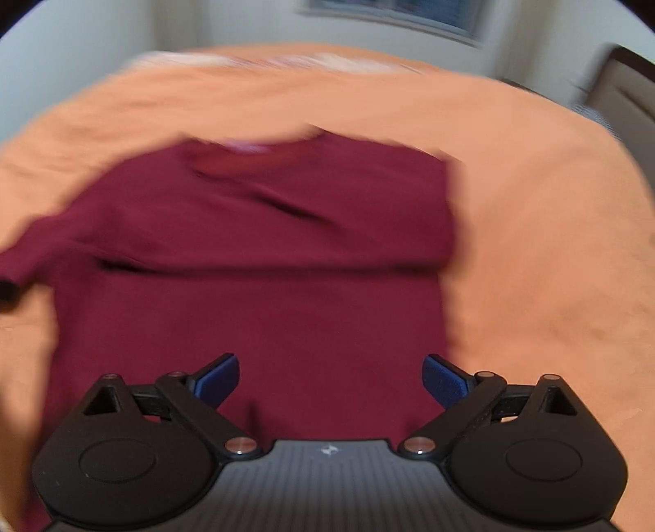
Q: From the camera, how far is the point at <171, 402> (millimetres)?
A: Approximately 71 mm
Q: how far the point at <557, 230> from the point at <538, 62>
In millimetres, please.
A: Approximately 2425 mm
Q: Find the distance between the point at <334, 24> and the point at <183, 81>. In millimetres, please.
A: Approximately 2051 mm
